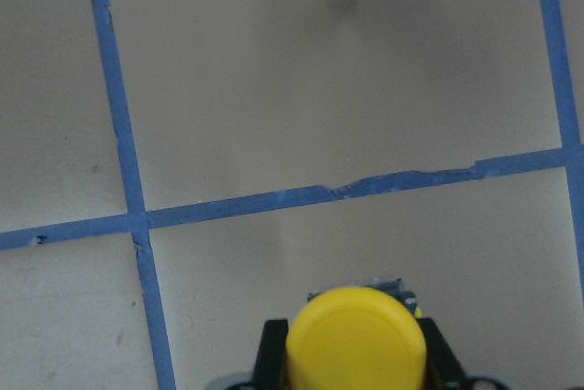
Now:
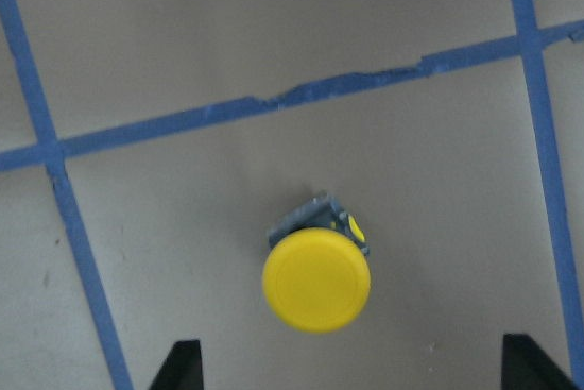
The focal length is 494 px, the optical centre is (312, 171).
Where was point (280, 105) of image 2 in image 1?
[346, 195]
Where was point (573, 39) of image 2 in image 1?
out of view
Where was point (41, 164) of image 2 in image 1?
[129, 232]
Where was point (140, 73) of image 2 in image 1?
[225, 159]
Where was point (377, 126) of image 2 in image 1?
[432, 220]
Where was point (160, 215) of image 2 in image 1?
[230, 286]
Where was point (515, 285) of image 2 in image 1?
[553, 376]
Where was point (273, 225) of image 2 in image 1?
hidden
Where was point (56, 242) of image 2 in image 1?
[133, 304]
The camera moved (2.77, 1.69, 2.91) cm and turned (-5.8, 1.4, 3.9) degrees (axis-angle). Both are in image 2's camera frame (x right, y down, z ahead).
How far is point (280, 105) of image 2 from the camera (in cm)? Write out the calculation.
Same point in image 1: (346, 195)
Lens distortion: small
Corrected for the turn = (346, 195) rotated by (5.8, -1.4, -3.9) degrees = (334, 143)
Shift in x = 334 - 280 = 54 px
Pixels from centre = 334 - 312 = 22 px
Depth = (focal length · move right - pixels from centre · move ahead) / shift = (494 · 2.77 - 22 · 2.91) / 54 = (1368.38 - 64.02) / 54 = 1304.36 / 54 = 24.2 cm
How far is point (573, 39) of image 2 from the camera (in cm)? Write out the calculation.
Same point in image 1: out of view, so can't triangulate
Estimated depth ≈ 23.3 cm
